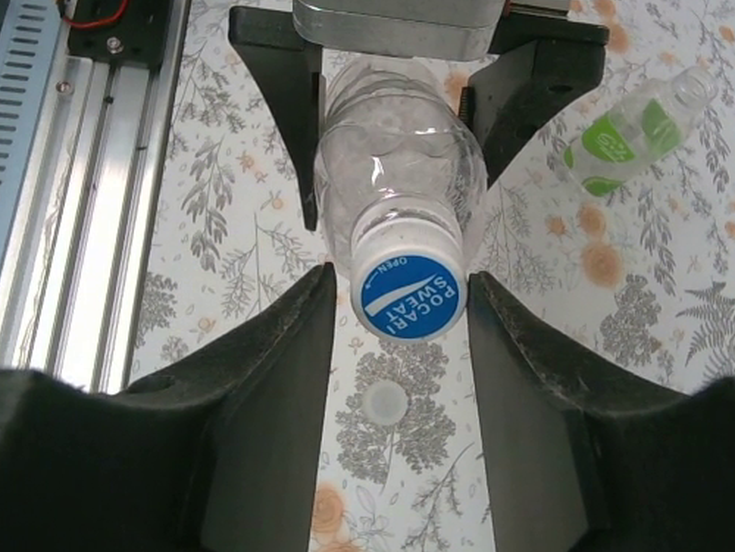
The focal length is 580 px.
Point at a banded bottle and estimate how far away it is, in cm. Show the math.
Position in the image: (625, 139)
Opposite edges: (577, 180), (709, 74)
Apparent size = √((709 - 577)² + (180 - 74)²) = 169 px
Real size ≈ 13.6 cm
Depth = focal length × real size / apparent size = 580 × 13.6 / 169 = 46.7 cm
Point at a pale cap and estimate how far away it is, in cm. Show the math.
Position in the image: (385, 407)
Opposite edges: (385, 380), (385, 426)
Apparent size = 426 - 380 = 46 px
Real size ≈ 3.2 cm
Depth = focal length × real size / apparent size = 580 × 3.2 / 46 = 40.3 cm
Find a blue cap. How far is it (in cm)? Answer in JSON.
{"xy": [407, 284], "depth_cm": 14.1}
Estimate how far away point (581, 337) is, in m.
0.492
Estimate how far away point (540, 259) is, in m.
0.507
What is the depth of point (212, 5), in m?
0.509
